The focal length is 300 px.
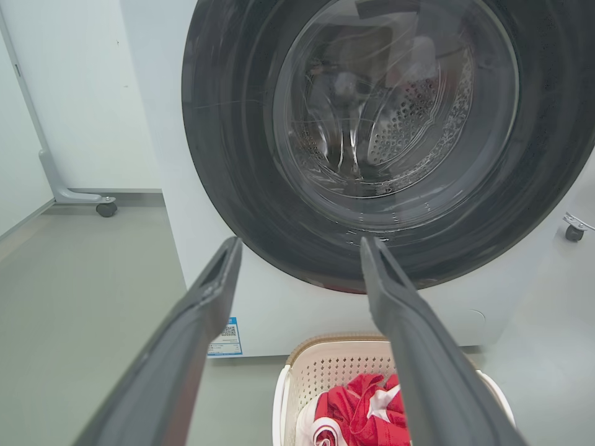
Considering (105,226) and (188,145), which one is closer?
(188,145)

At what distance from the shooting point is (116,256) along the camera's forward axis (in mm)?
925

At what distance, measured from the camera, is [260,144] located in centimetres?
37.9

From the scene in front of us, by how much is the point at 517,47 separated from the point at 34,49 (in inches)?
49.53

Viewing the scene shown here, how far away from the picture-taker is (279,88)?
35.6 centimetres

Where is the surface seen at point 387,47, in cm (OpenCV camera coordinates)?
(10.6, -20.6, 35.9)

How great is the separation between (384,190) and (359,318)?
0.242 metres

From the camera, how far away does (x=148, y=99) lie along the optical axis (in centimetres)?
35.9

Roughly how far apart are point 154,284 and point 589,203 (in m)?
1.858

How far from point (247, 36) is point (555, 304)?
0.993 metres

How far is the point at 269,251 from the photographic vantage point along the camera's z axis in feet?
1.410

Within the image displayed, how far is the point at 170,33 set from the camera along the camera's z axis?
32.8 cm

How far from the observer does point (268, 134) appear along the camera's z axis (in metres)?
0.380

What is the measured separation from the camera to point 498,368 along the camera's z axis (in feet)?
2.038

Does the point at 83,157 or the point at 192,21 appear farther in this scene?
the point at 83,157

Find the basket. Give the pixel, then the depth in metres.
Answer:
(329,371), 0.508 metres

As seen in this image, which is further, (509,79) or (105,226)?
(105,226)

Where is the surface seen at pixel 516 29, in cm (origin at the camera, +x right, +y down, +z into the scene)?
(23.4, -20.8, 31.9)
